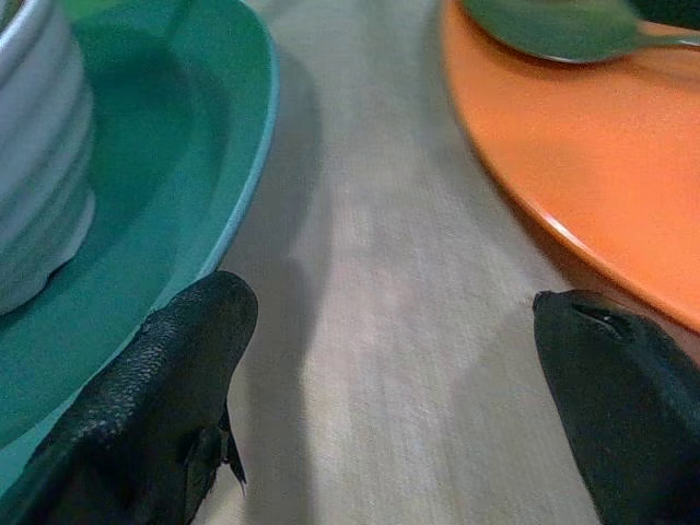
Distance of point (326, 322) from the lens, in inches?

4.8 inches

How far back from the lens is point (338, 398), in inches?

4.4 inches

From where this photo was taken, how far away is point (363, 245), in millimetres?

131 millimetres

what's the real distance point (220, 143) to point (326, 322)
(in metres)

0.072 metres

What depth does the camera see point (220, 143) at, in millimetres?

148 millimetres

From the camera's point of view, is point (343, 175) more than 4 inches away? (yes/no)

yes

